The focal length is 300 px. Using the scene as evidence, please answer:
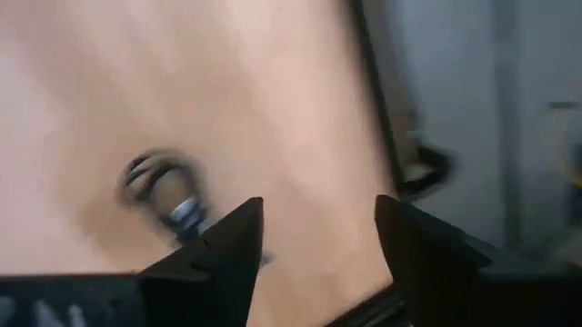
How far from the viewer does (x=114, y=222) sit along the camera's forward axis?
181 millimetres

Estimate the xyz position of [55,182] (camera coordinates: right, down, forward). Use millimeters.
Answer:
(-134, 10, 167)

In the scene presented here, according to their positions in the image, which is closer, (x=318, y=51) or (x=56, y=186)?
(x=56, y=186)

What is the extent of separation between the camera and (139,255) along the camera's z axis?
189mm

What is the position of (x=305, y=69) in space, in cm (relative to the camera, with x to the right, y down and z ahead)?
(1.0, -6.5, 20.1)

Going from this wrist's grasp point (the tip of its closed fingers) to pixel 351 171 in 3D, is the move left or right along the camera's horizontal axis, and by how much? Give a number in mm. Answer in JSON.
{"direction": "right", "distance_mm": 37}

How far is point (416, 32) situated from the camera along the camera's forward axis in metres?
0.219

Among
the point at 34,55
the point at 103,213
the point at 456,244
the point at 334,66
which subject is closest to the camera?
the point at 456,244

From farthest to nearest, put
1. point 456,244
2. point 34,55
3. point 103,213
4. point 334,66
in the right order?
point 334,66
point 103,213
point 34,55
point 456,244

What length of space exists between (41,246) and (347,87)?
8.60 inches

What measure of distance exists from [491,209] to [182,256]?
12.61 inches

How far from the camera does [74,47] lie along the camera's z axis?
0.517ft

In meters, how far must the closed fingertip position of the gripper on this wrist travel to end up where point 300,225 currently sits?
0.118

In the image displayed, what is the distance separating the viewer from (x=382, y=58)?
21.5 centimetres

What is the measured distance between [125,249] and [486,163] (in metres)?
0.307

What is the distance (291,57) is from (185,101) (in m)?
0.075

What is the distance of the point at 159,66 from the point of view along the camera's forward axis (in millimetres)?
173

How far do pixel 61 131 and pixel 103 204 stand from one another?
4.8 cm

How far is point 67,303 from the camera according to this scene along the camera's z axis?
0.034m

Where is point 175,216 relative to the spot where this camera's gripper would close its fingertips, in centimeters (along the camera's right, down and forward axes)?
(-8.2, 1.4, 7.3)

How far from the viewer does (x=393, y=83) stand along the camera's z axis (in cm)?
22.3

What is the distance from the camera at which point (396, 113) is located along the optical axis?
0.754 feet

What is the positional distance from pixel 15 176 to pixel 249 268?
0.158 metres

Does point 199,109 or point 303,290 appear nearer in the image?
point 199,109

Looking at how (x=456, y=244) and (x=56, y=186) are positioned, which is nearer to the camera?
(x=456, y=244)

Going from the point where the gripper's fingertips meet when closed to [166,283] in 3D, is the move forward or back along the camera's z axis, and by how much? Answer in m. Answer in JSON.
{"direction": "back", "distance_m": 0.069}

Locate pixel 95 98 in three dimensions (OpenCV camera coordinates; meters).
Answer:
(-0.111, -0.037, 0.165)
